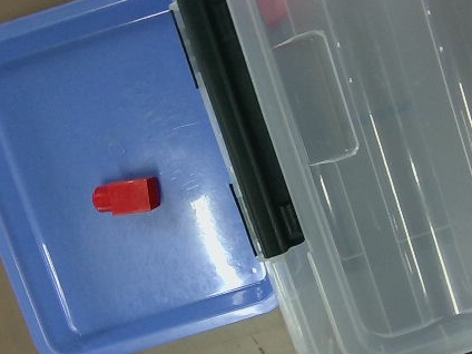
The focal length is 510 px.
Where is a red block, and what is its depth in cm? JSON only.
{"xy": [123, 197], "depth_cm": 48.9}
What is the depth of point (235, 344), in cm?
53.6
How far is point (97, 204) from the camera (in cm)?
49.4
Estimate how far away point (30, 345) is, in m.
0.537
